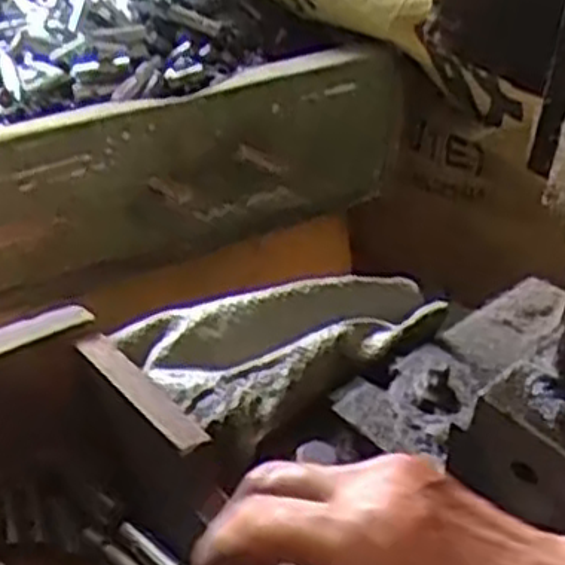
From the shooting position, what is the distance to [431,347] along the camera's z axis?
0.486m

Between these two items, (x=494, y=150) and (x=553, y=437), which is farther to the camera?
(x=494, y=150)

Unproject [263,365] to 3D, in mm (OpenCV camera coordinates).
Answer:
(-9, 41, 470)

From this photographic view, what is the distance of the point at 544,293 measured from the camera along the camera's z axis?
0.544m

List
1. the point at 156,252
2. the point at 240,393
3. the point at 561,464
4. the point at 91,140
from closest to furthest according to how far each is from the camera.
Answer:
1. the point at 561,464
2. the point at 240,393
3. the point at 91,140
4. the point at 156,252

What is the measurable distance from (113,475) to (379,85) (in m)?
0.367

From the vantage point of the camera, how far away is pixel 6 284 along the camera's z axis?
588mm

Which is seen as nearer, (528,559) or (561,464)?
(528,559)

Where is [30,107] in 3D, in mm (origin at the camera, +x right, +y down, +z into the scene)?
(-165, -114, 618)

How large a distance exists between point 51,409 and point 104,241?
0.193 metres

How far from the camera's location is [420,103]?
68.0 cm

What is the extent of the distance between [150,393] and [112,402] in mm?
19

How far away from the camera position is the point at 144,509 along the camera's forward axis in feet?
1.368

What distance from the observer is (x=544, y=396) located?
0.376 m

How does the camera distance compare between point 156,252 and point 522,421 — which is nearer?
point 522,421

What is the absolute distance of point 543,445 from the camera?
36.9cm

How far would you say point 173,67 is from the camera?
639mm

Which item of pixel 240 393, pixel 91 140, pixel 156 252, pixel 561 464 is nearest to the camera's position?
pixel 561 464

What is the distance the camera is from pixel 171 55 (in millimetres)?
646

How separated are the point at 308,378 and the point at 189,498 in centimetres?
9.9

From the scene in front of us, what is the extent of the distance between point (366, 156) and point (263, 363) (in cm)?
26.8

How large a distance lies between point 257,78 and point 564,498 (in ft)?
1.174

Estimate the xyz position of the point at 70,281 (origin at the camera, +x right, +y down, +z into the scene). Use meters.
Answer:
(-0.140, -0.001, 0.620)
